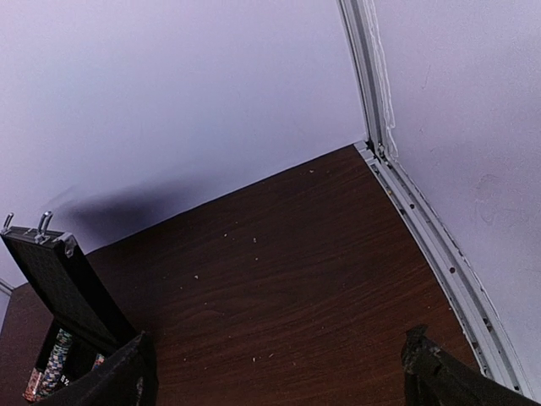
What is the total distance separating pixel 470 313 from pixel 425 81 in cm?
28.9

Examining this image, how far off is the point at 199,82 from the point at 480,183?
401mm

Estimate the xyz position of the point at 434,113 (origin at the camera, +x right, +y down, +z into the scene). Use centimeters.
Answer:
(19.8, -10.9, 30.8)

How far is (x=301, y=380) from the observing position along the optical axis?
0.944 feet

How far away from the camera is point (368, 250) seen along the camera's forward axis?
14.56 inches

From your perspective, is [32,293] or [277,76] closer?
[277,76]

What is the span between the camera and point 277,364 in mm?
310

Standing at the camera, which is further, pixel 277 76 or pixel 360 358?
pixel 277 76

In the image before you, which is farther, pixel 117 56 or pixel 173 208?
pixel 173 208

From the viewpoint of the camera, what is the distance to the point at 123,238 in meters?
0.58

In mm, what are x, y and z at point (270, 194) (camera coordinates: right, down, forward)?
(-9, -13, 504)

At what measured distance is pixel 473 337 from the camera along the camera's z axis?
265 mm

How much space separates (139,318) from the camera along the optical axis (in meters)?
0.42

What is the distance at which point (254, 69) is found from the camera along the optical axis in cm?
39.9

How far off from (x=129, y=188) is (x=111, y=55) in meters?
0.26

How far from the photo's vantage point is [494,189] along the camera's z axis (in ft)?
0.78

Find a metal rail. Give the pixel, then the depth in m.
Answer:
[431,245], 0.356 m

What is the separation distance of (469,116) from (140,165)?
0.50 m
